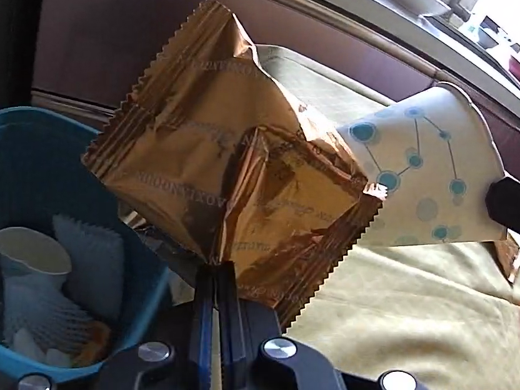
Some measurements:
Input: Which way across the photo must the snack wrapper @ (x=234, y=168) be dragged so that it reaches the blue bin @ (x=12, y=170)? Select right or left.
a: left
b: right
Output: a
Input: Is the blue bin @ (x=12, y=170) found to the left or right of the paper cup @ (x=428, y=148) in this wrist-cam image?
a: left
b: right
Output: a
Input: Camera-relative depth: does the paper cup @ (x=428, y=148) move closer or farther to get to the blue bin @ (x=12, y=170)?
a: farther
b: closer
Output: a
Input: If the blue bin @ (x=12, y=170) is the reference, is the snack wrapper @ (x=234, y=168) farther from the camera or closer?
a: closer
b: farther
Output: a
Input: Is the snack wrapper @ (x=234, y=168) narrow enough to fit between the fingers when they open to 30 millimetres?
a: Yes
b: No
Output: b
